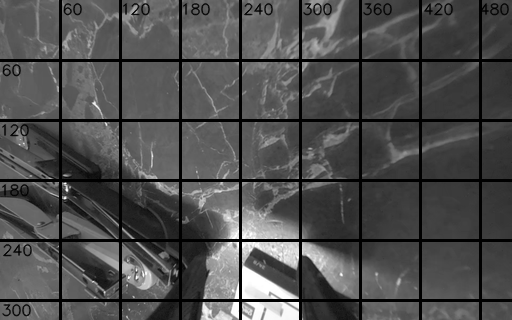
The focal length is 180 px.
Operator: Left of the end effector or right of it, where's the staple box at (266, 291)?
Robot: right
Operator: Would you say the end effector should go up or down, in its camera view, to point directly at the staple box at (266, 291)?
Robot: down
